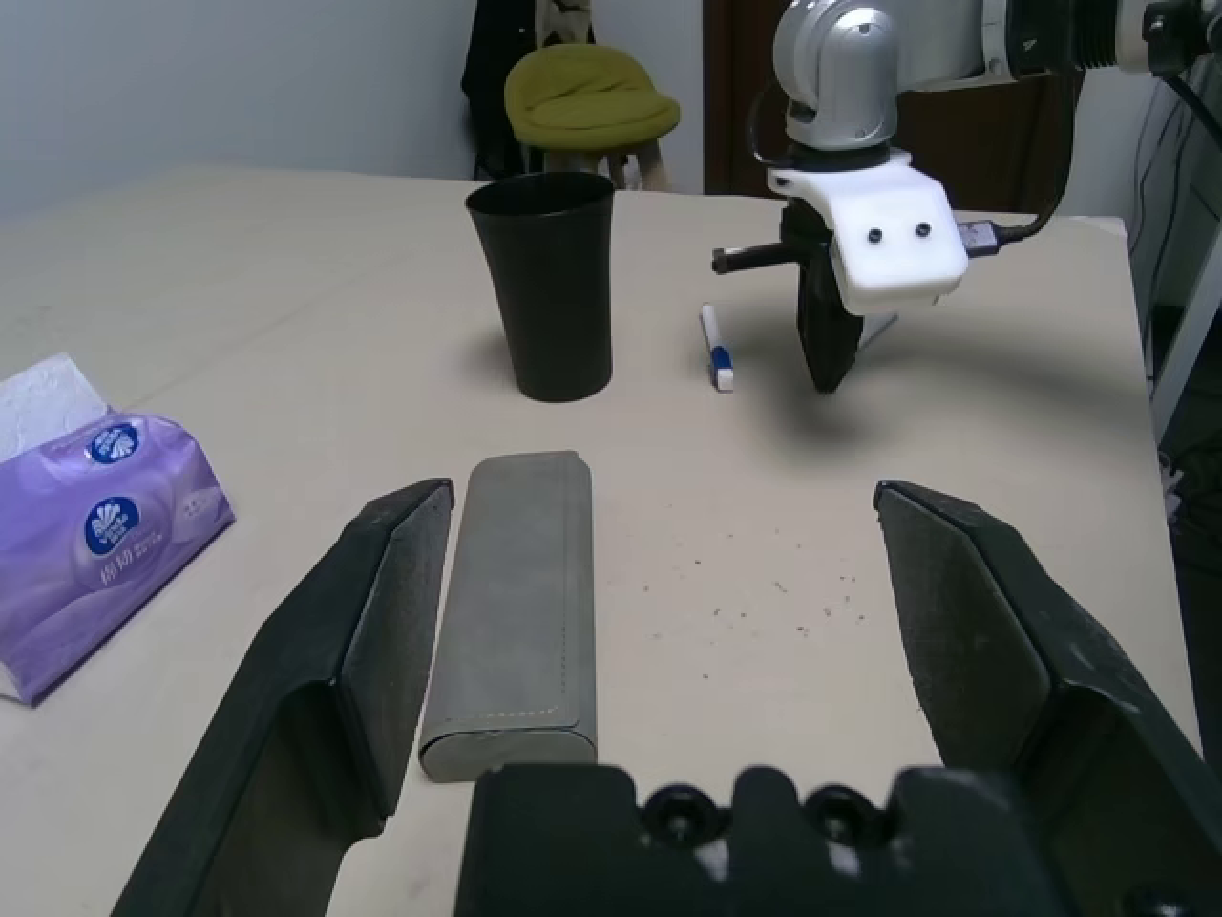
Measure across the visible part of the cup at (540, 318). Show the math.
Real span ≈ 13.0 cm
Edge pixels: (540, 174), (540, 400)
Span in pixels = 400 − 174 = 226 px
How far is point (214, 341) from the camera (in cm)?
55.2
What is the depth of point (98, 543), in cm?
30.1
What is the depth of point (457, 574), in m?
0.295
